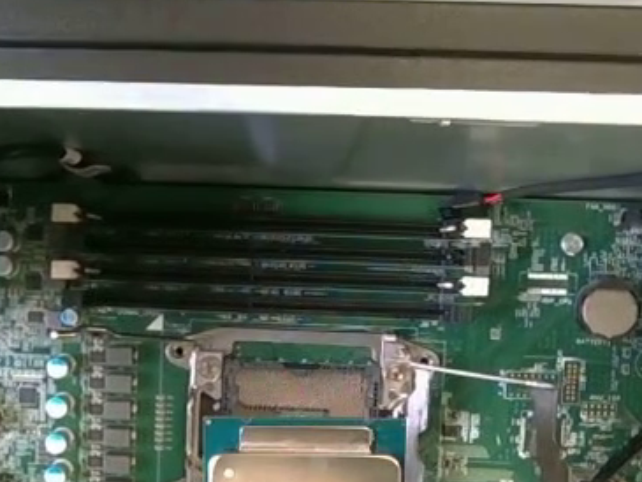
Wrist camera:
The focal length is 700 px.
the spot at [305, 64] camera depth (inches): 5
distance between the spot at [226, 430] and the spot at [187, 299] (inches): 5
the spot at [484, 460] camera distance (inches): 10
the spot at [46, 343] distance to camera (inches): 10
straight-line distance the spot at [305, 64] to the spot at [484, 460] (inches): 8
farthest of the spot at [29, 106] and the spot at [160, 398]: spot at [160, 398]
